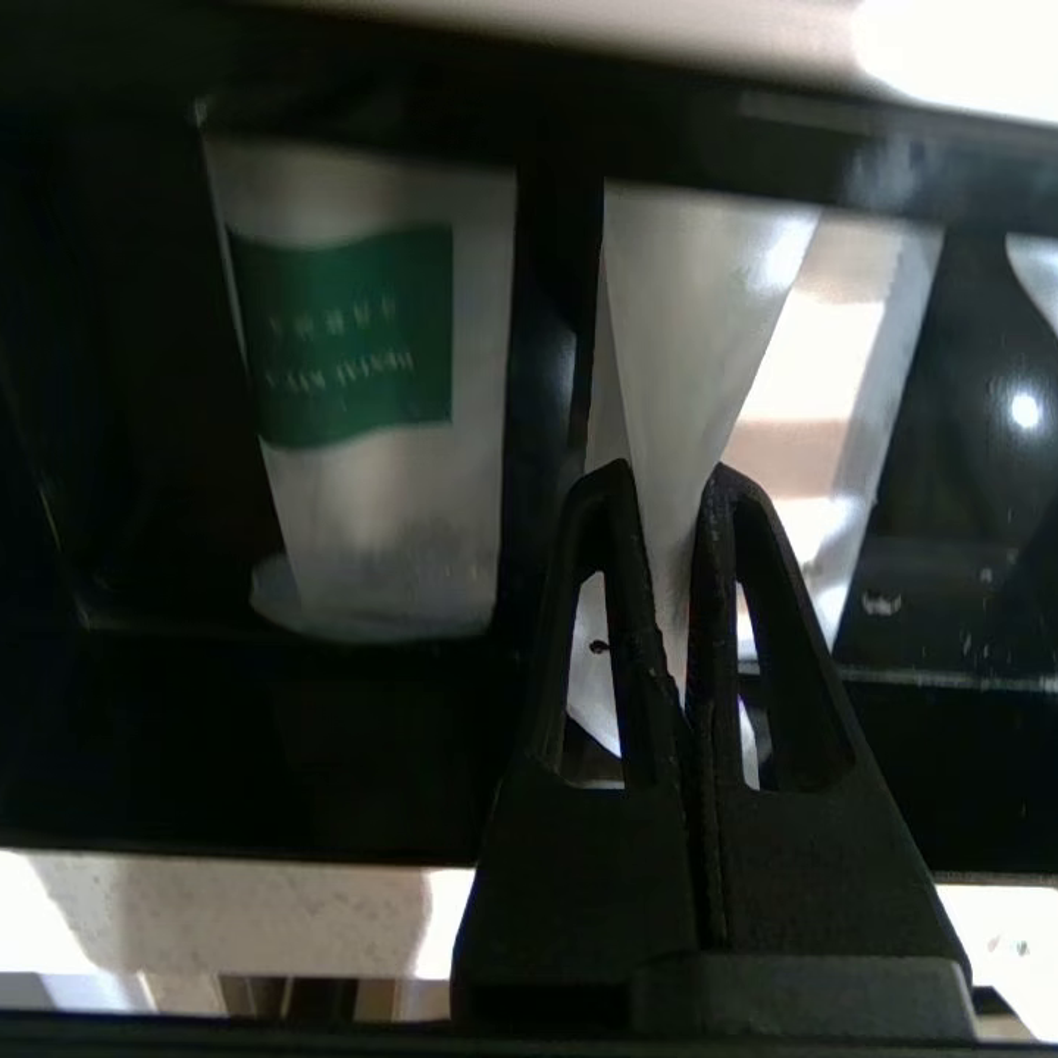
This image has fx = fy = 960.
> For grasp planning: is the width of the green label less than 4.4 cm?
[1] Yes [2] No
[1] Yes
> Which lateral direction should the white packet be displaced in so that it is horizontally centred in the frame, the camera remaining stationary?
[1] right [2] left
[1] right
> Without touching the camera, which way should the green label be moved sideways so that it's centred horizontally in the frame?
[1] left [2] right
[2] right
